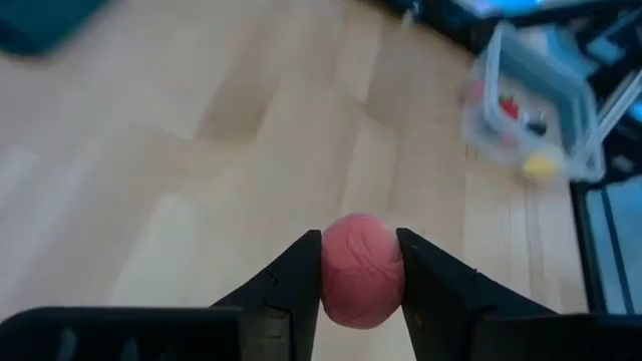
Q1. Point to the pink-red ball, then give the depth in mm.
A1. 362,270, 95 millimeters

